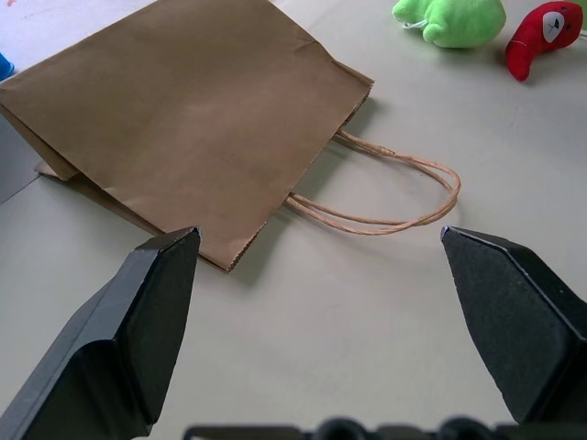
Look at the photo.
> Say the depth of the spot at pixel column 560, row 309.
Roughly 0.063 metres.
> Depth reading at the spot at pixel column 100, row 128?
Roughly 0.201 metres.
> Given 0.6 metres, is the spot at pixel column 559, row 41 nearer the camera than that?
Yes.
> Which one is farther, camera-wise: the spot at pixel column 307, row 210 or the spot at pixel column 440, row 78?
The spot at pixel column 440, row 78.
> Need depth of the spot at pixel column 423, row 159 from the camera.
Roughly 0.259 metres.
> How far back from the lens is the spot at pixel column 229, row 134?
Roughly 0.232 metres.
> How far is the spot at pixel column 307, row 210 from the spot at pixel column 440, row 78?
Roughly 0.200 metres.
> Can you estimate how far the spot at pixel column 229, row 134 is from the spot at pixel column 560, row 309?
Roughly 0.203 metres.
